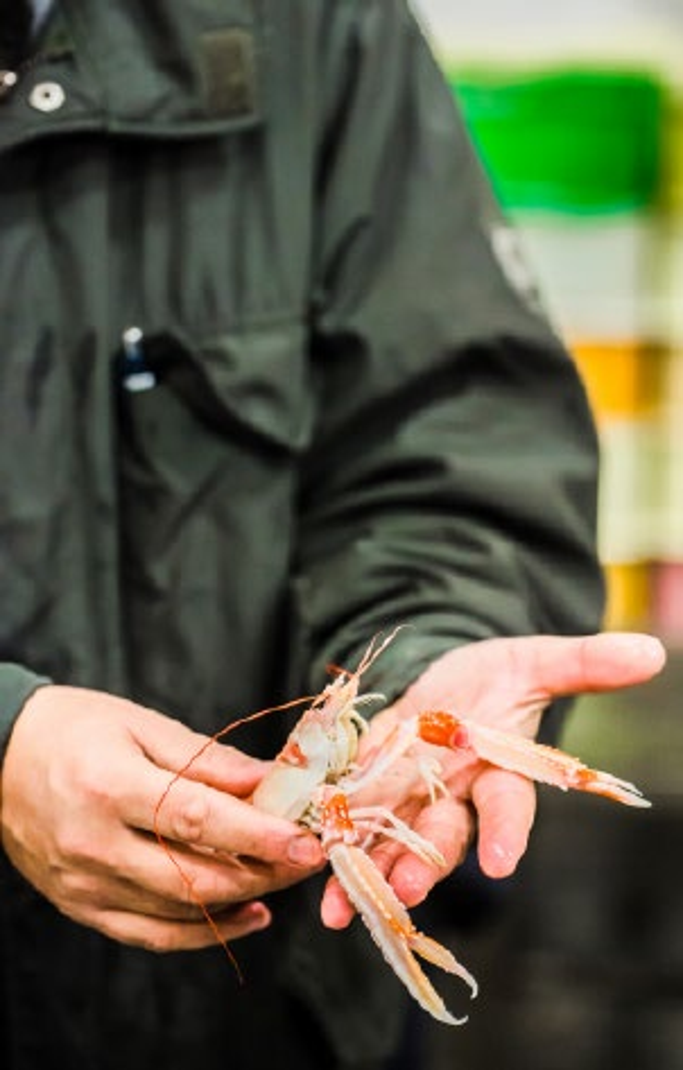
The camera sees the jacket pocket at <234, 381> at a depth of 48.4 in.
